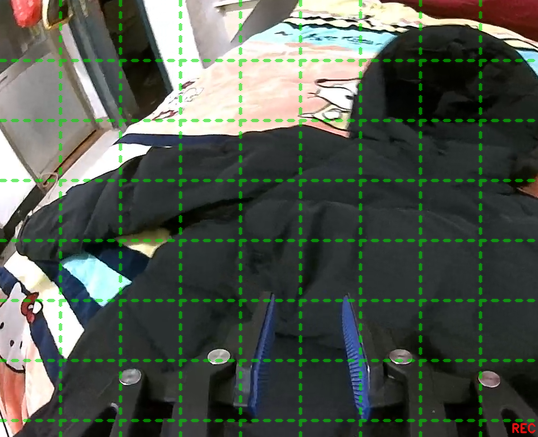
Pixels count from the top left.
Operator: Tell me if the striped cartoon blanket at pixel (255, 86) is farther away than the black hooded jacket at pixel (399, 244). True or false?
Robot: True.
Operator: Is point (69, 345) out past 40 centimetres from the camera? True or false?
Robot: False.
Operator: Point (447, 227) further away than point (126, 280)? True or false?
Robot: False.
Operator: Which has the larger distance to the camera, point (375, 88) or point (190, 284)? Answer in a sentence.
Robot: Depth comparison of point (375, 88) and point (190, 284): the farther is point (375, 88).
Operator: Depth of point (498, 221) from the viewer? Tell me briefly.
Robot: Point (498, 221) lies at roughly 21.9 centimetres from the camera.
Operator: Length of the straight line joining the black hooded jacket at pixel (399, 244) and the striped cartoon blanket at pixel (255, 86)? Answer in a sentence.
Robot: Measured point to point, the black hooded jacket at pixel (399, 244) and the striped cartoon blanket at pixel (255, 86) are 54.2 centimetres apart.
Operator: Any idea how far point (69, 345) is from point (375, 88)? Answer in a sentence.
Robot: Measured point to point, point (69, 345) and point (375, 88) are 49.7 centimetres apart.
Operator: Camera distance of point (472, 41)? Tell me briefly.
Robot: The camera's distance to point (472, 41) comes out to 29.1 centimetres.
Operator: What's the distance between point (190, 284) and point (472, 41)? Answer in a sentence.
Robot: A string stretched from point (190, 284) to point (472, 41) would measure 47.6 centimetres.
